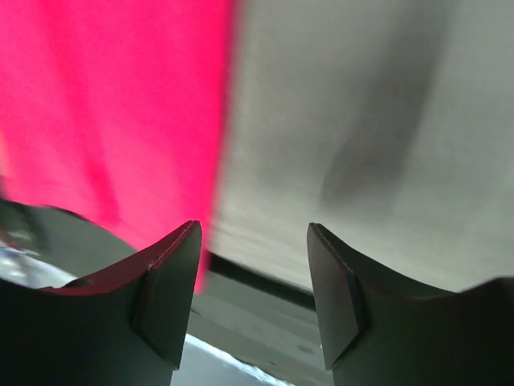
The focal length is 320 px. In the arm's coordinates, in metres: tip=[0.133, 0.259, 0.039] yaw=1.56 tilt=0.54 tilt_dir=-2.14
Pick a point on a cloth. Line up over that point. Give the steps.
Cloth: pixel (113, 86)
Where the gripper would land: (270, 208)
Offset right in the picture: about -0.089 m
Offset up in the picture: about 0.053 m
Picture right, in the arm's axes = (cos(yaw), sin(yaw)) = (cos(1.56), sin(1.56)) = (0.011, 1.000)
Picture up, in the arm's axes = (-sin(yaw), cos(yaw)) = (-1.000, 0.011)
Move = offset right * picture right + offset up * picture up = -0.089 * (0.011, 1.000) + 0.053 * (-1.000, 0.011) = (-0.054, -0.088) m
Goal = tip + move = (0.133, 0.259) + (-0.054, -0.088) = (0.079, 0.171) m
Length of the move = sqrt((-0.054)^2 + (-0.088)^2) = 0.103 m
Lined up before moving (within 0.02 m)? 0.103 >= 0.02, so no
